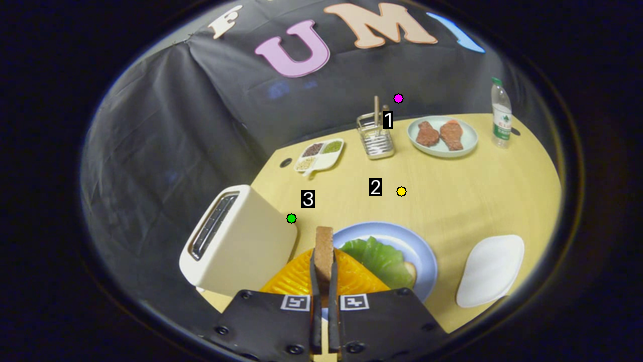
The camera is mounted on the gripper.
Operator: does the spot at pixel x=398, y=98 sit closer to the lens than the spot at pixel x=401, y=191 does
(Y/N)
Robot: N
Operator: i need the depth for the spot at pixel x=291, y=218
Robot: About 379 mm from the camera.
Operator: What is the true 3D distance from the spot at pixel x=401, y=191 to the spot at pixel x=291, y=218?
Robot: Straight line: 257 mm.
